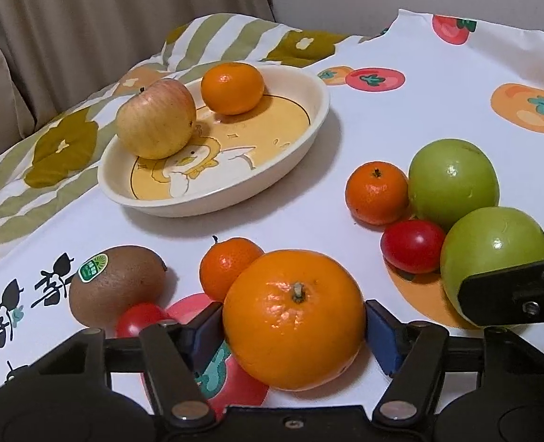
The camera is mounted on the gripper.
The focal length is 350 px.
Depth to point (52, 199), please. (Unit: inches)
about 27.1 inches
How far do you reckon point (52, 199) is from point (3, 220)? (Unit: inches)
about 6.2 inches
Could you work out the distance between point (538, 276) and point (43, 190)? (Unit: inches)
about 36.2 inches
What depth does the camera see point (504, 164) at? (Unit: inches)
about 8.3 inches
